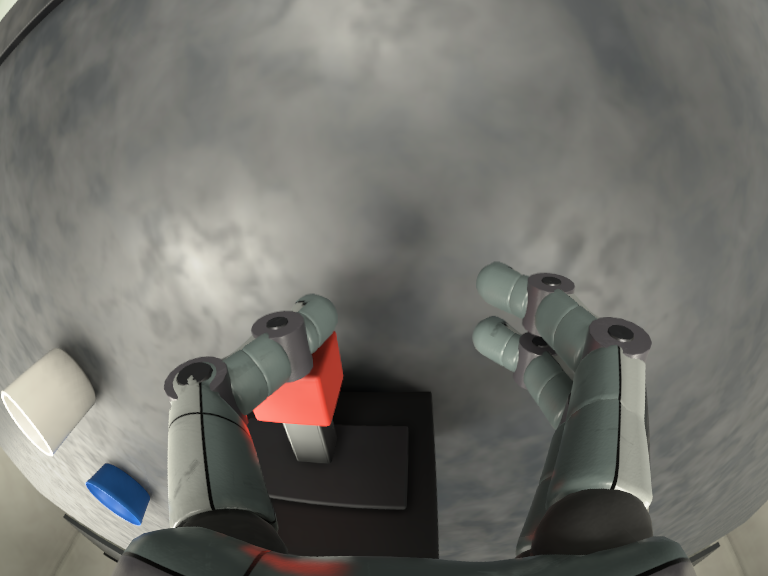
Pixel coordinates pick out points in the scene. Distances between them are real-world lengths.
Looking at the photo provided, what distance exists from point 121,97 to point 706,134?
0.374 meters

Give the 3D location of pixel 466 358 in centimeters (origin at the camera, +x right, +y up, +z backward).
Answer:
(5.2, -4.4, -20.1)

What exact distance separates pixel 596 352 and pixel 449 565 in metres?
0.056

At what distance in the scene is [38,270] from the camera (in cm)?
20.3

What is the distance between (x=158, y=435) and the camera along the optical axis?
0.276 metres

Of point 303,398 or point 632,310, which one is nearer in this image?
point 303,398

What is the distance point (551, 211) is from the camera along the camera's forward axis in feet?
0.523

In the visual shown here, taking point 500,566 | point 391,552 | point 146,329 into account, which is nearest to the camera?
point 500,566

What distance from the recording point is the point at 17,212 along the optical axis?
179mm

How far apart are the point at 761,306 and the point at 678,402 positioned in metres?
0.127

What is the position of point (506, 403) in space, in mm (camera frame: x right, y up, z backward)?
(87, -82, -216)

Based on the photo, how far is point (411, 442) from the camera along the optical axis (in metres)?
0.174

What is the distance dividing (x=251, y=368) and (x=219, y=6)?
18.8 centimetres

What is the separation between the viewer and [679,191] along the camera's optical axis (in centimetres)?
14.3

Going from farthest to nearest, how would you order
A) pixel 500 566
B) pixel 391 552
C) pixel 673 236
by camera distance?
pixel 673 236, pixel 391 552, pixel 500 566

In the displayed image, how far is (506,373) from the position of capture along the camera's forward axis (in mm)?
205

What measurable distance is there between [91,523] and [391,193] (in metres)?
1.532

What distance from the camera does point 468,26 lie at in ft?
0.406

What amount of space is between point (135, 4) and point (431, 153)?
219 mm

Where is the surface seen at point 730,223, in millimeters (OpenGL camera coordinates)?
(250, 47, -144)

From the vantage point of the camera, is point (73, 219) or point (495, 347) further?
point (73, 219)

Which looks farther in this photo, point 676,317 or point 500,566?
point 676,317

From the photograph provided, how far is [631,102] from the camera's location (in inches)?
5.03
